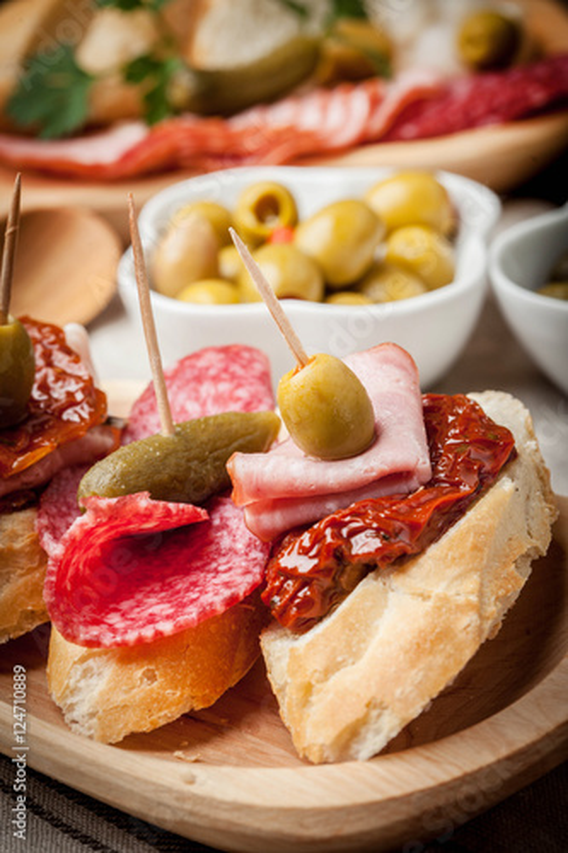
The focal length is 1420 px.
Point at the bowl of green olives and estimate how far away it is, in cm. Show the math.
Location: (319, 260)
Endpoints: (121, 263), (483, 260)
Span in the image = sqrt((483 - 121)^2 + (263 - 260)^2) = 362 px
True span: about 11.3 cm
Depth = focal length * true span / span in the image = 1420 * 11.3 / 362 = 44.3 cm
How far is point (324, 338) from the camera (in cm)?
41.4
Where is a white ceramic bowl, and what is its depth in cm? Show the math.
Location: (323, 321)
Endpoints: (118, 273), (483, 284)
Span in the image = sqrt((483 - 118)^2 + (284 - 273)^2) = 365 px
True span: about 10.8 cm
Depth = focal length * true span / span in the image = 1420 * 10.8 / 365 = 42.0 cm
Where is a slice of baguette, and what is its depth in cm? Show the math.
Location: (415, 616)
Endpoints: (295, 746), (544, 466)
Span in the image = sqrt((544 - 295)^2 + (746 - 466)^2) = 375 px
True span: about 7.5 cm
Depth = focal length * true span / span in the image = 1420 * 7.5 / 375 = 28.4 cm
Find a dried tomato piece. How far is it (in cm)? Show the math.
Location: (388, 517)
Endpoints: (273, 613), (504, 427)
Span in the image = sqrt((504 - 273)^2 + (613 - 427)^2) = 297 px
True span: about 6.0 cm
Depth = focal length * true span / span in the image = 1420 * 6.0 / 297 = 28.7 cm
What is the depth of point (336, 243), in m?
0.432
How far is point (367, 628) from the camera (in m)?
0.288
